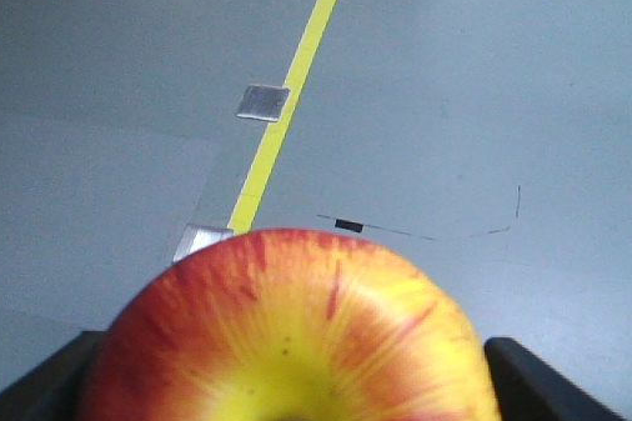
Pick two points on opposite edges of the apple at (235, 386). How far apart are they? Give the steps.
True size ≈ 6.5 cm
Endpoints: (83, 386), (491, 386)
Size in pixels = 491 - 83 = 408 px
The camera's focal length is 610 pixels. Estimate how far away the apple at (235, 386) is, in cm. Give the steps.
Distance from the camera = focal length × true size / size in pixels = 610 × 6.5 / 408 = 9.7 cm
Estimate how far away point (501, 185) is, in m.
1.340
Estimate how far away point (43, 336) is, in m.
1.308
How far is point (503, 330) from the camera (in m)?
1.115
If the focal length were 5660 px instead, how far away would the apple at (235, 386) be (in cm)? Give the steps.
Distance from the camera = focal length × true size / size in pixels = 5660 × 6.5 / 408 = 90.2 cm
